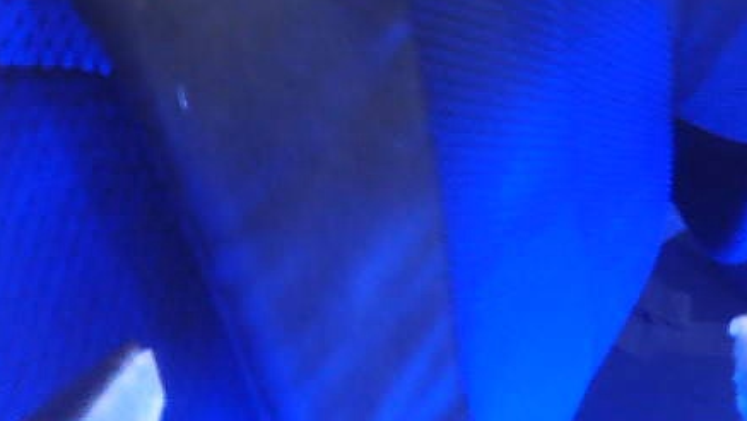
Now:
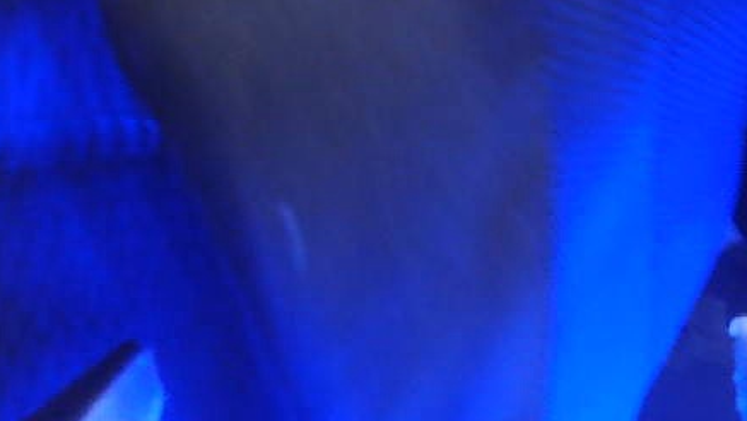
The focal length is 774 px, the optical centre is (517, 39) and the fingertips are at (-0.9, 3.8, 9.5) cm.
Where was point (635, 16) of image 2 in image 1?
[527, 3]
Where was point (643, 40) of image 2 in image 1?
[541, 25]
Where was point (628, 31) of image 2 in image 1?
[521, 16]
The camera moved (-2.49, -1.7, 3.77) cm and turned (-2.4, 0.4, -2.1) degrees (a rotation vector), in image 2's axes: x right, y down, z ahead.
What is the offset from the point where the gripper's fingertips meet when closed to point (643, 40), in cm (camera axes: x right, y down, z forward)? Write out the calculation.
Same point in image 1: (541, 25)
Lens distortion: small
With the camera's turn undone = (541, 25) rotated by (2.4, -0.4, 2.1) degrees = (537, -7)
Disparity in x = 537 - 643 = -106 px
Pixels from centre = 537 - 517 = 20 px
Depth = (focal length * move right - pixels from centre * move ahead) / disparity = (774 * (-2.49) - 20 * 3.77) / (-106) = (-1927.26 - 75.4) / (-106) = -2002.66 / (-106) = 18.9 cm
Right of the camera = (x - centre x) * depth / focal length = (643 - 517) * 18.9 / 774 = 3.1 cm
Down from the camera = (y - centre y) * depth / focal length = (40 - 39) * 18.9 / 774 = 0.0 cm
From the fingertips = (right, down, depth) - fingertips = (3.1, 0.0, 18.9) - (-0.9, 3.8, 9.5) = (4.0, -3.8, 9.4) cm
Between the fingers? no
